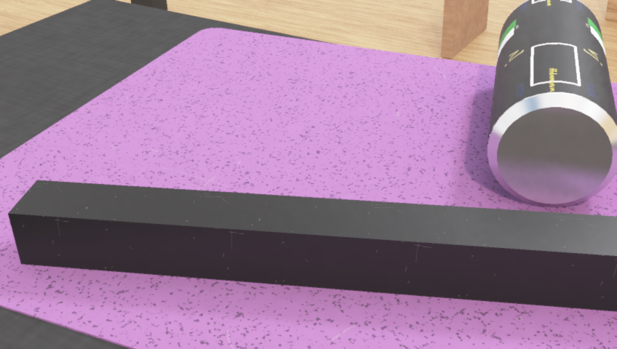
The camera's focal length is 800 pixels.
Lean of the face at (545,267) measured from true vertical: 0°
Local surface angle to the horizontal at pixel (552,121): 90°
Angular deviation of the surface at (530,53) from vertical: 63°
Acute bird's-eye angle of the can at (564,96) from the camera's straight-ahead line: 15°
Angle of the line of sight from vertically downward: 59°
